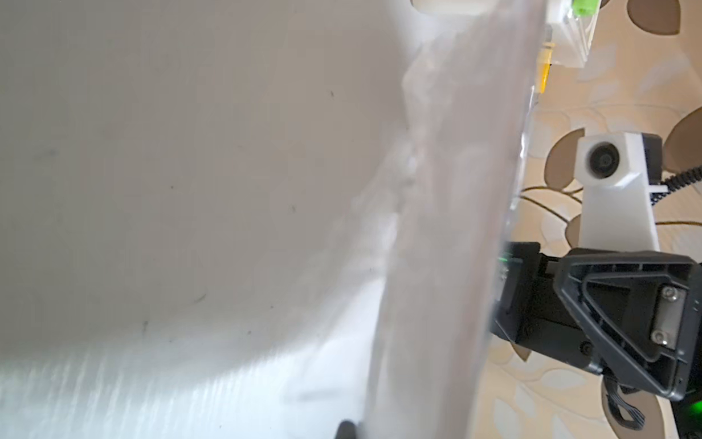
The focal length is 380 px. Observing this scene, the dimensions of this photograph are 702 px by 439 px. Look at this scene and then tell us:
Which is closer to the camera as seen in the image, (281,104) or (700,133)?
(281,104)

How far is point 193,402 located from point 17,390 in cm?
5.4

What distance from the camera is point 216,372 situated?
0.140 metres

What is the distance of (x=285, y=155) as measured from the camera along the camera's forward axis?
0.143 m

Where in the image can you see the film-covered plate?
[429,358]

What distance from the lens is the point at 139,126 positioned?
0.096 metres

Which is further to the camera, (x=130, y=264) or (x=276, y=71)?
(x=276, y=71)

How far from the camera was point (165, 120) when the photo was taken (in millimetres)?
102

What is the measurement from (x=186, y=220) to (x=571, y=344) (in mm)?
239

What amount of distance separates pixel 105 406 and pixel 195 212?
0.177 ft

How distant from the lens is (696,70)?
578mm

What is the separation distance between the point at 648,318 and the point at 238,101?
0.220 metres

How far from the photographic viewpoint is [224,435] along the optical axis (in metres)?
0.151

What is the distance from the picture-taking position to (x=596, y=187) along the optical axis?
0.818 feet

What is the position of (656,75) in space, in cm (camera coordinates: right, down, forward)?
(51.2, -22.6, 60.4)

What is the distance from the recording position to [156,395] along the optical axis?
0.395 ft

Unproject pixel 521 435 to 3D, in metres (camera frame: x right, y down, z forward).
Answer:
(0.308, 0.365, 0.662)

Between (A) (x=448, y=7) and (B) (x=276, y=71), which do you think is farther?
(A) (x=448, y=7)
